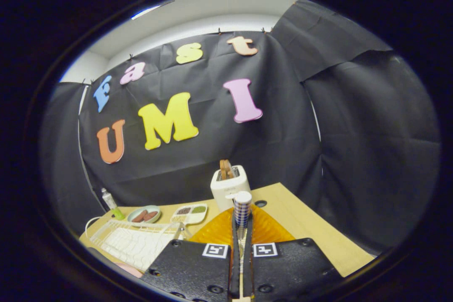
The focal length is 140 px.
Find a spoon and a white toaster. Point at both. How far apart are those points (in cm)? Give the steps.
Spoon: pixel (242, 209), depth ~ 9.9 cm
White toaster: pixel (229, 187), depth ~ 39.9 cm
Gap across the image ~ 7.6 cm
Depth gap = 39.9 - 9.9 = 30.0 cm
Total distance = sqrt(gap across the image**2 + depth gap**2) = sqrt(7.6**2 + 30.0**2) = 30.9 cm
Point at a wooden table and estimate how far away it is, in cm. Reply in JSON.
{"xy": [305, 222], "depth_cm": 33.3}
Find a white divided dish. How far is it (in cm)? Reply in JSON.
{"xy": [189, 213], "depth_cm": 50.5}
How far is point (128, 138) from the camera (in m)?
0.61
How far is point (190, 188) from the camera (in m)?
0.72
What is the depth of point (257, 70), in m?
0.67
